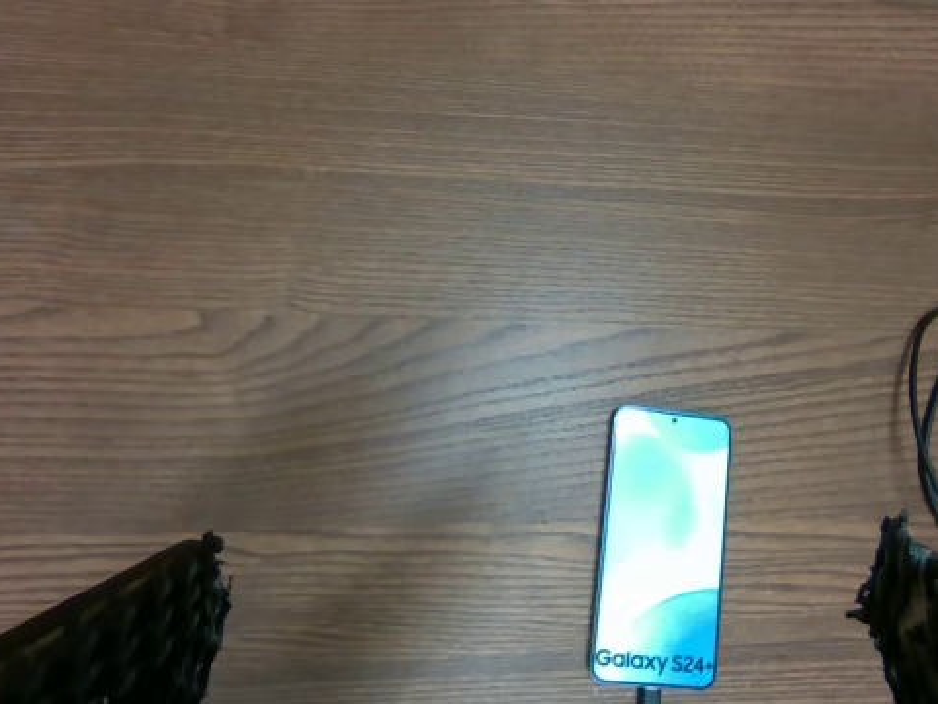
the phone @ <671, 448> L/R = Right
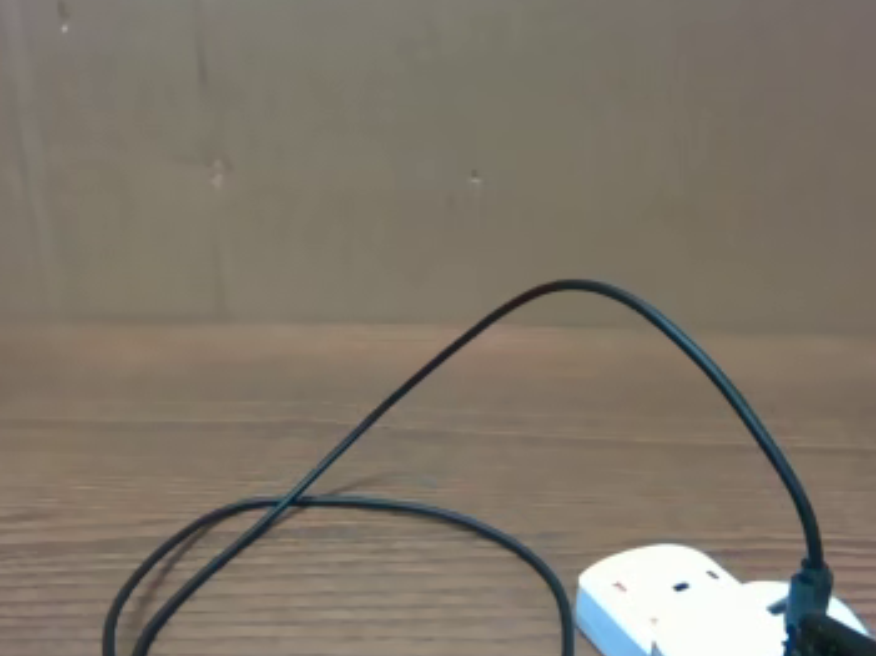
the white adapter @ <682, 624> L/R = Right
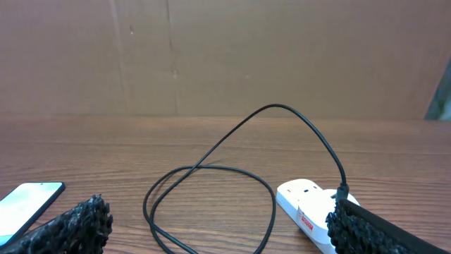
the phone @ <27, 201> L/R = Left
